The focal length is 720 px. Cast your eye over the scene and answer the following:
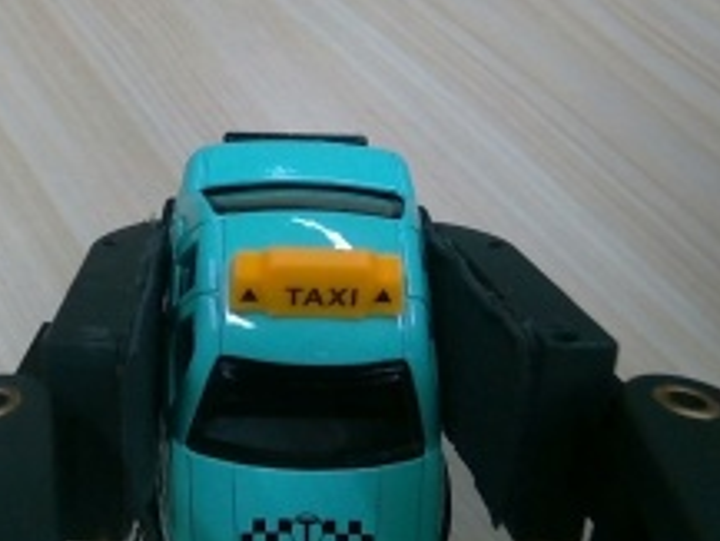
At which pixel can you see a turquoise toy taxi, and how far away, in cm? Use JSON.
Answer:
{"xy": [300, 380], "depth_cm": 7.3}

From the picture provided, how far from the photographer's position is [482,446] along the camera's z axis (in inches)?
3.13

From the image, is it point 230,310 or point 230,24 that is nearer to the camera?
point 230,310

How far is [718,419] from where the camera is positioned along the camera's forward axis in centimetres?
6.9

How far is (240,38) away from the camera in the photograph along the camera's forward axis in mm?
190

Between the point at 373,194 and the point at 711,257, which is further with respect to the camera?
the point at 711,257

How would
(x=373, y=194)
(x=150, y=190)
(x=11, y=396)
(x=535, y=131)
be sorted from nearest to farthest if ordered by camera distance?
(x=11, y=396) → (x=373, y=194) → (x=150, y=190) → (x=535, y=131)

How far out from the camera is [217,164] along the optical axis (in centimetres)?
8.8

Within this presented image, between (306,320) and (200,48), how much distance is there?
0.136 m

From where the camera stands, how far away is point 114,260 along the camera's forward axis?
8.1 centimetres

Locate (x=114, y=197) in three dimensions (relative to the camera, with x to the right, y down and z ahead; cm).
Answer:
(-5.7, -1.7, 16.2)

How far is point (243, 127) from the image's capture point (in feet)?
0.581

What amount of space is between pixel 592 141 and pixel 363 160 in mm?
117

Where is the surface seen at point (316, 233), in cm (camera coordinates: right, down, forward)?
(-0.5, -0.4, 7.7)

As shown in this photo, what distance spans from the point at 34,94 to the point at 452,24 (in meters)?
0.115

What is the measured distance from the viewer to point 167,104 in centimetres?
17.7

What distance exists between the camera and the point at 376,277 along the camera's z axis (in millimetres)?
75

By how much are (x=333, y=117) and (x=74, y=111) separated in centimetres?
6.5
